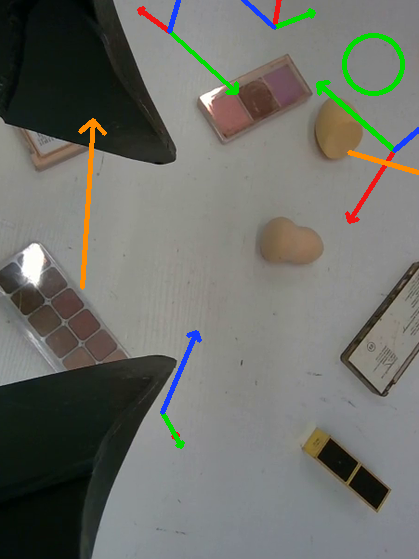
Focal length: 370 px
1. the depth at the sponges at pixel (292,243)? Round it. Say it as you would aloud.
Thirty centimetres.
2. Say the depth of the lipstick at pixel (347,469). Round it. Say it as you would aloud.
Thirty centimetres.
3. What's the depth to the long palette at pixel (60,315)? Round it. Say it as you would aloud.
Twenty-eight centimetres.
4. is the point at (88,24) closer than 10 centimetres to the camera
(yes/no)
Yes.
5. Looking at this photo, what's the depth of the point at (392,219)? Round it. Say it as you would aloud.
Thirty-six centimetres.
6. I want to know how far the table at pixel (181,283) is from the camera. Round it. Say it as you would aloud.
Thirty-one centimetres.
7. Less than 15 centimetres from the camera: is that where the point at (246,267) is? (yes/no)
No.
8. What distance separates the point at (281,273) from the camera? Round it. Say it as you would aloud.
Thirty-three centimetres.
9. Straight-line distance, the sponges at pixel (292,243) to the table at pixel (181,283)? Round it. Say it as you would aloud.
Ten centimetres.
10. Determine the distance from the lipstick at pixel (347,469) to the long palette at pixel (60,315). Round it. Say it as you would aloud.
Twenty-seven centimetres.
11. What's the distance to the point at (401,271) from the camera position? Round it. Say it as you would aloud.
Thirty-six centimetres.
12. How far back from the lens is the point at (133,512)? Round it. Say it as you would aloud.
Twenty-eight centimetres.
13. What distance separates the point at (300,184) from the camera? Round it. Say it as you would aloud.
Thirty-four centimetres.
